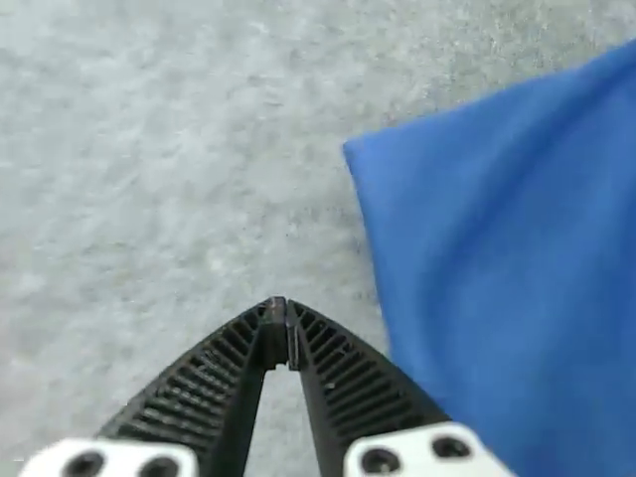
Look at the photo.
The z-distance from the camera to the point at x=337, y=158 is 0.171 m.
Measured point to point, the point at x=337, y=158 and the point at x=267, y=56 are 0.047 m apart.
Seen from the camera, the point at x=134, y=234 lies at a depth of 0.170 m.
